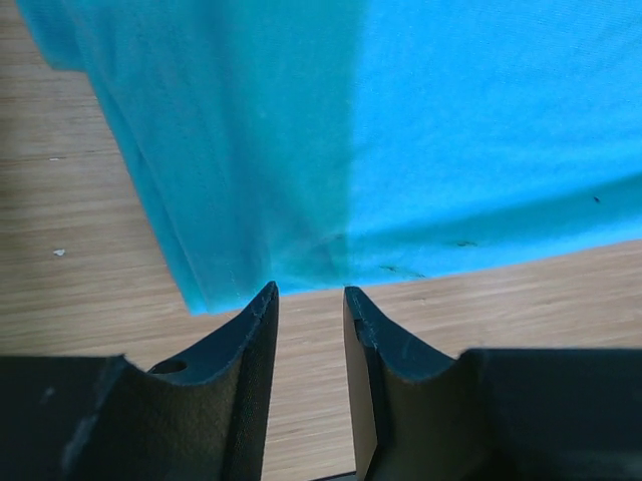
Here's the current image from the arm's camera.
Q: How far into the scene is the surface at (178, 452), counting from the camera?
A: The depth is 5 cm.
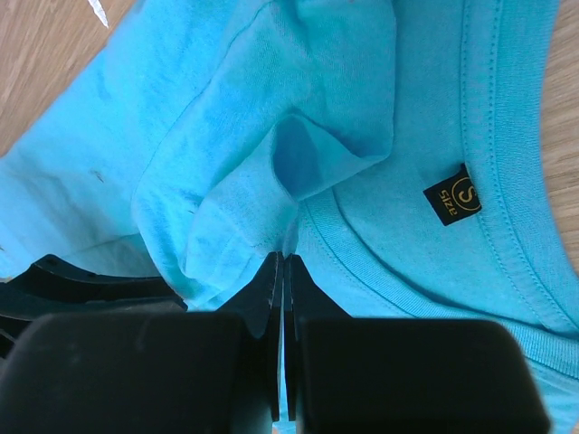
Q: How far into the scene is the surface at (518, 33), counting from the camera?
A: The depth is 10 cm.
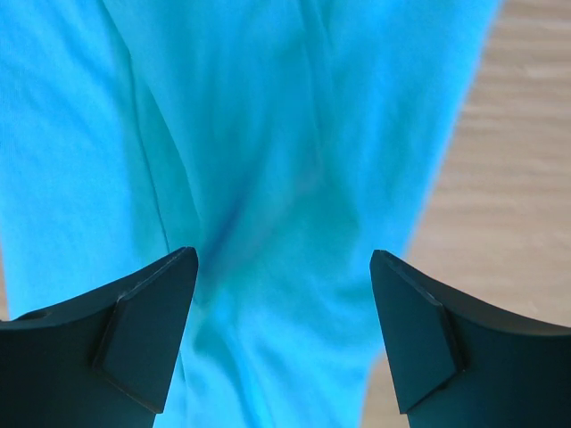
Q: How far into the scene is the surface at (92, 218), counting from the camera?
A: The depth is 16 cm.
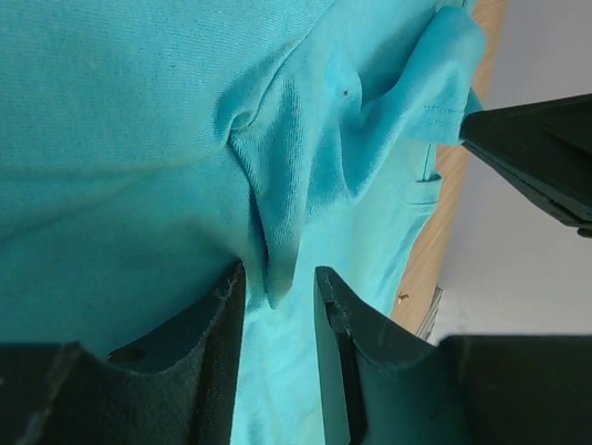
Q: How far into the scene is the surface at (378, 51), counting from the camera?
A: The depth is 17 cm.
